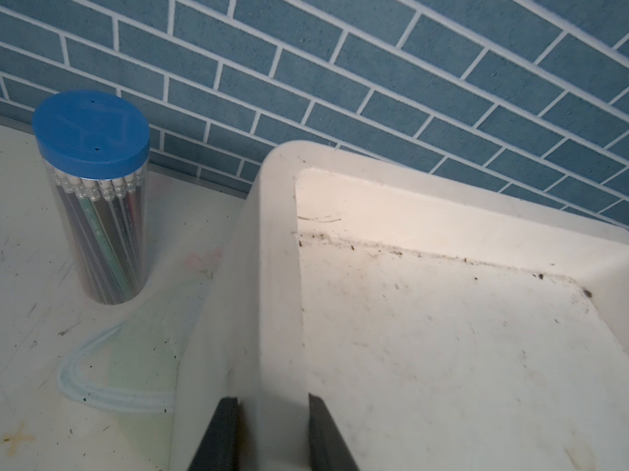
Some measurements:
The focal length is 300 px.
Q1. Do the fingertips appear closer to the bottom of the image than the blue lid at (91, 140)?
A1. Yes.

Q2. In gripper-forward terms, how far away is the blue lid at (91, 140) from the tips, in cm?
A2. 13.2 centimeters forward.

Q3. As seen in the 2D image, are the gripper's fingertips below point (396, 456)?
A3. No.

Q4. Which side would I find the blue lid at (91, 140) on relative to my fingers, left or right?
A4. It's left for the blue lid at (91, 140).

